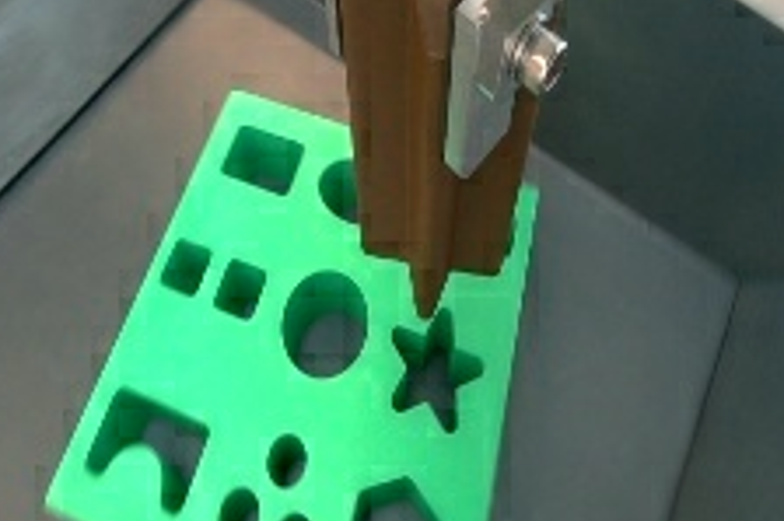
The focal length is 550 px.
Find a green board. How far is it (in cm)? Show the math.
Location: (257, 424)
Opposite edges: (129, 316), (498, 439)
Apparent size = sqrt((498 - 129)**2 + (439 - 316)**2) = 389 px
Actual size ~ 22.8 cm
Depth = focal length * actual size / apparent size = 550 * 22.8 / 389 = 32.2 cm
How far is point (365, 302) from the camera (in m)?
0.341
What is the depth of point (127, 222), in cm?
42.1
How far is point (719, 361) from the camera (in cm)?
36.5
